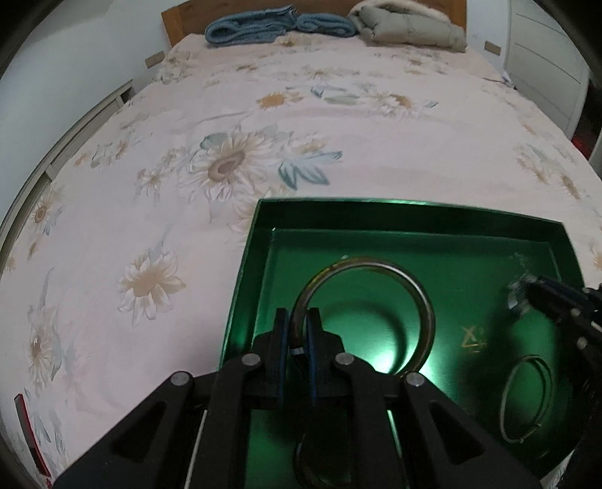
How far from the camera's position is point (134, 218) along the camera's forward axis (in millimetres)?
222

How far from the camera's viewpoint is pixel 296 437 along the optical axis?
4.00 inches

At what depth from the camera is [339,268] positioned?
11.8 centimetres

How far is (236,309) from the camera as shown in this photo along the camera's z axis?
4.79 inches

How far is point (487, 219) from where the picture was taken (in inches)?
5.38

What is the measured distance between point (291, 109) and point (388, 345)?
330 mm

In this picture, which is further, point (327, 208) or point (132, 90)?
point (132, 90)

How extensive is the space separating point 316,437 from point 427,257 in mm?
141

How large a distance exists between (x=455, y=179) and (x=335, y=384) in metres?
0.226

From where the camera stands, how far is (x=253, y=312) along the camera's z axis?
14.1 cm

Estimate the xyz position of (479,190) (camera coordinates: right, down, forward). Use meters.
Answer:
(0.188, -0.065, 0.178)

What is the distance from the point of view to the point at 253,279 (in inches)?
5.70

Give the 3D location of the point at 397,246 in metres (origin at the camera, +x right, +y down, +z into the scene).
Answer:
(0.073, -0.005, 0.159)

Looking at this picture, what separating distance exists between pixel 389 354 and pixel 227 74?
2.535 feet

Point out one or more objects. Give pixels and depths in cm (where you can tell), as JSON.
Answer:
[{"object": "thin wire bangle", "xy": [527, 398]}, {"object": "grey-beige padded jacket", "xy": [409, 26]}, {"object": "pale flowered bedspread", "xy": [338, 124], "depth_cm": 25.8}, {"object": "blue folded blanket", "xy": [278, 22]}, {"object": "shallow green box", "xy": [263, 240], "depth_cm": 16.1}, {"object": "white wardrobe", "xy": [545, 56]}]

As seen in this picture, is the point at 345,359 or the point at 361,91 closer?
the point at 345,359

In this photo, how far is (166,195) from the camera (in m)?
0.231

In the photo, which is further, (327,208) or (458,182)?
(458,182)
